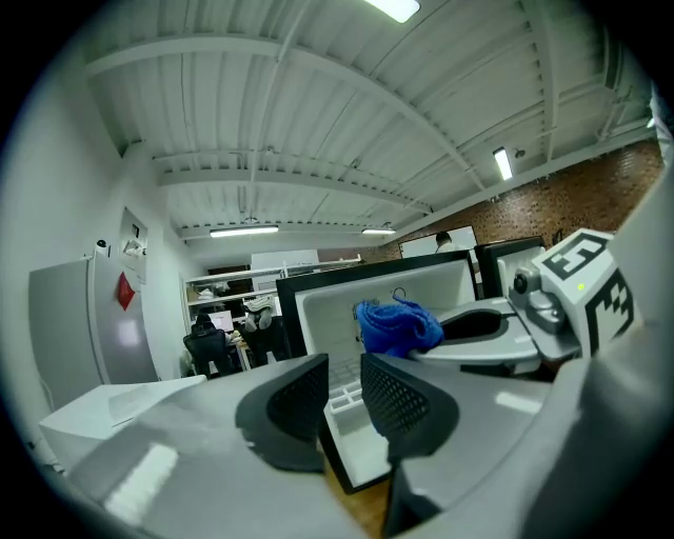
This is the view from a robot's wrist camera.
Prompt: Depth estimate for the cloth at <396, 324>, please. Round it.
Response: 0.11 meters.

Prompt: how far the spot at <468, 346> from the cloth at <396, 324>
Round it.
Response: 0.06 meters.

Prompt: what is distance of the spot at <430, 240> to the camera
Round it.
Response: 2.06 meters.

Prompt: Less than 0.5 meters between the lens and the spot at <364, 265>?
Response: Yes.

